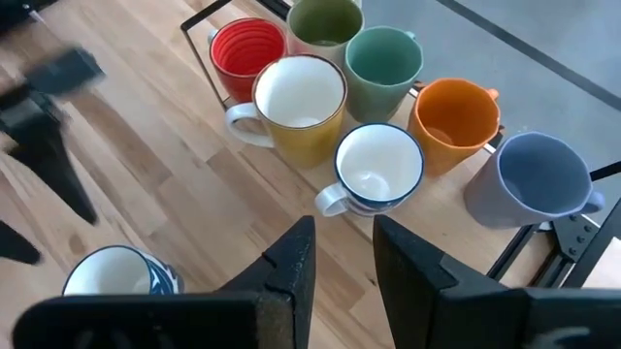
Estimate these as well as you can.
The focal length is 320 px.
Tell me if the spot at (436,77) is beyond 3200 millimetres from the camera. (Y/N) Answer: N.
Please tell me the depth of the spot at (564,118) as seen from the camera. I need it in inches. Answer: 57.8 inches.
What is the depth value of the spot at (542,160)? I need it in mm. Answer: 334 millimetres.
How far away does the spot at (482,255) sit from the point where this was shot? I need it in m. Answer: 0.369 metres.
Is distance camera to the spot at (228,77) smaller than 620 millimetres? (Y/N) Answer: Y.
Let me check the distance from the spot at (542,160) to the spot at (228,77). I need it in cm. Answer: 35.1 centimetres.
